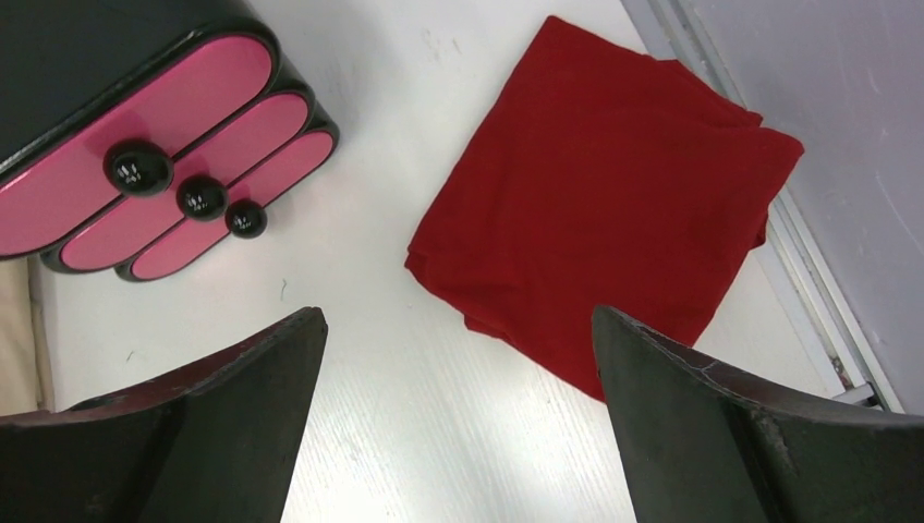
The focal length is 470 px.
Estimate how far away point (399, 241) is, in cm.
38.7
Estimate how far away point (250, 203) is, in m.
0.353
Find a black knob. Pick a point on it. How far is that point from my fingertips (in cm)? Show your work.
Where the fingertips would meet: at (454, 316), depth ≈ 15.0 cm
Black knob: at (140, 163), depth ≈ 23.5 cm
Ahead = object depth − fingertip depth = 23.5 − 15.0 = 8.5 cm
Right of the fingertips ≈ -15.9 cm
Down from the fingertips ≈ -6.7 cm
Total distance = √(ahead² + right² + down²) = √(8.5² + (-15.9)² + (-6.7)²) = 19.2 cm
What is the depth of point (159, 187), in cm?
24.4
